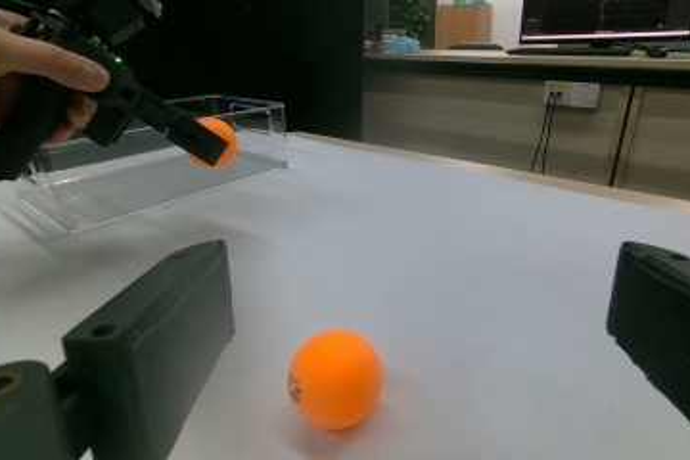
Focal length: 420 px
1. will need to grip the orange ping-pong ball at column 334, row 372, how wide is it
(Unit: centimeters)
3.8
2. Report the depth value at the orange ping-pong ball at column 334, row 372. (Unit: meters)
0.161
